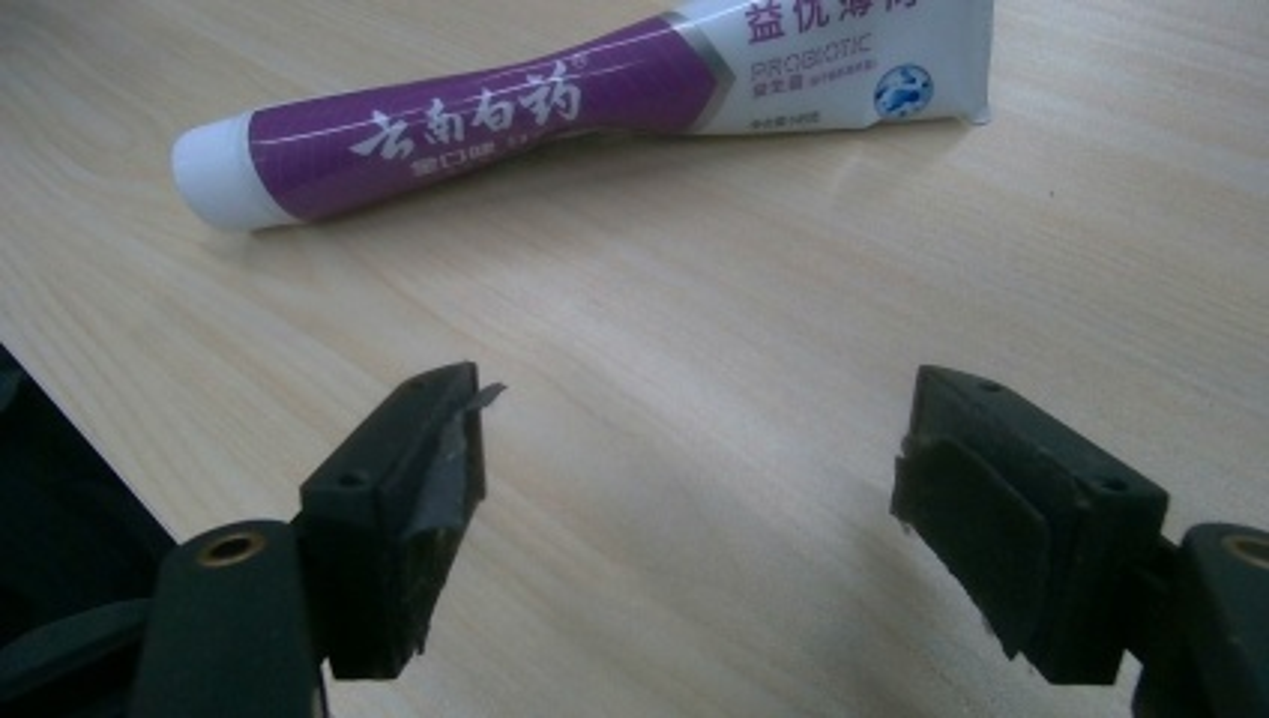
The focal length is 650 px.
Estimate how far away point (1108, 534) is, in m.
0.064
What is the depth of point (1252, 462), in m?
0.115
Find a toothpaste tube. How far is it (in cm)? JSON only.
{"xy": [767, 67], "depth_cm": 14.2}
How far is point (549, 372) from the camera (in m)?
0.146
